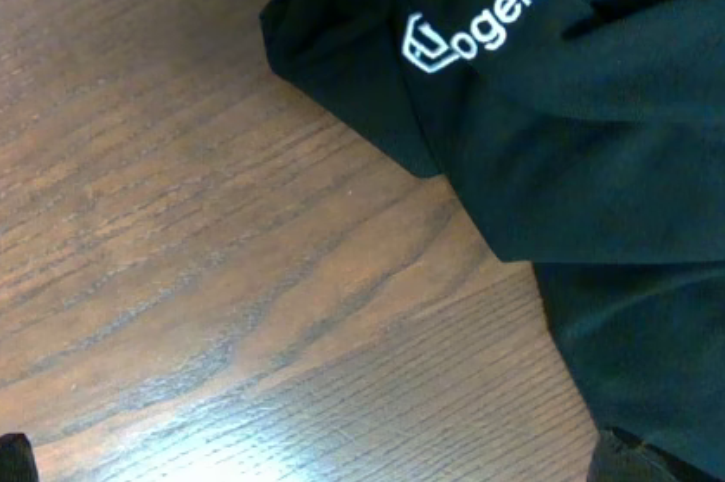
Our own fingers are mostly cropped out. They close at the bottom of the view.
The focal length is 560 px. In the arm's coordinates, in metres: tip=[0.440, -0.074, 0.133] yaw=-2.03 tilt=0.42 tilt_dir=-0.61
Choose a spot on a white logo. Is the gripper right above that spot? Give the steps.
White logo: at (429, 52)
Spot straight below the gripper: (285, 351)
Gap right in the image ≈ 0.049 m
Gap up in the image ≈ 0.113 m
Image right, in the arm's axes = (cos(yaw), sin(yaw)) = (cos(-2.03), sin(-2.03)) = (-0.443, -0.896)
Image up, in the arm's axes = (-sin(yaw), cos(yaw)) = (0.896, -0.443)
Move = gap right * image right + gap up * image up = 0.049 * (-0.443, -0.896) + 0.113 * (0.896, -0.443) = (0.080, -0.094) m
Goal = tip + move = (0.440, -0.074) + (0.080, -0.094) = (0.520, -0.168) m
Distance to move = sqrt(0.080^2 + (-0.094)^2) = 0.123 m
Lined up (within 0.02 m)? 0.123 >= 0.02, so no
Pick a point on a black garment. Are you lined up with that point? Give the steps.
Black garment: at (642, 139)
Spot straight below the gripper: (285, 351)
Gap right in the image ≈ 0.130 m
Gap up in the image ≈ 0.084 m
Image right, in the arm's axes = (cos(yaw), sin(yaw)) = (cos(-2.03), sin(-2.03)) = (-0.443, -0.896)
Image up, in the arm's axes = (-sin(yaw), cos(yaw)) = (0.896, -0.443)
Move = gap right * image right + gap up * image up = 0.130 * (-0.443, -0.896) + 0.084 * (0.896, -0.443) = (0.018, -0.154) m
Goal = tip + move = (0.440, -0.074) + (0.018, -0.154) = (0.458, -0.228) m
Distance to move = sqrt(0.018^2 + (-0.154)^2) = 0.155 m
Lined up (within 0.02 m)? 0.155 >= 0.02, so no
